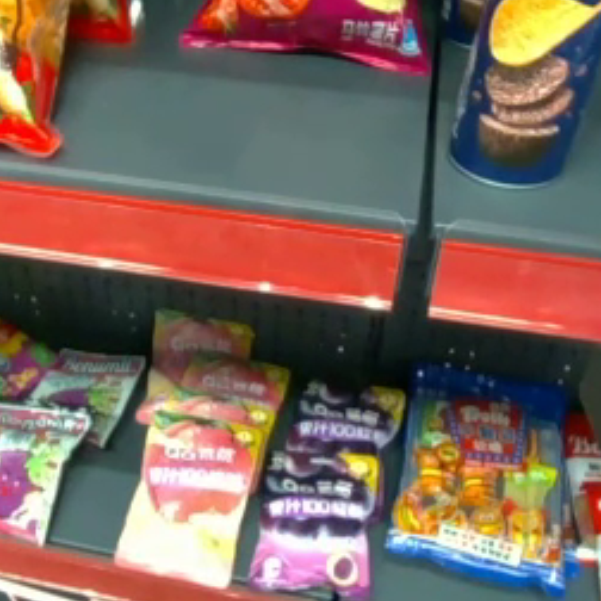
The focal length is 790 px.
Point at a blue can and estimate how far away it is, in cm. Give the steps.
Position in the image: (552, 10)
Opposite edges: (473, 41), (592, 84)
Size in the image = √((592 - 473)² + (84 - 41)²) = 127 px
Actual size ≈ 6.3 cm
Distance = focal length · actual size / size in the image = 790 · 6.3 / 127 = 39.2 cm
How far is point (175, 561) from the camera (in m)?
0.722
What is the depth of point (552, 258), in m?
0.392
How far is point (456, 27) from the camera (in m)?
0.544
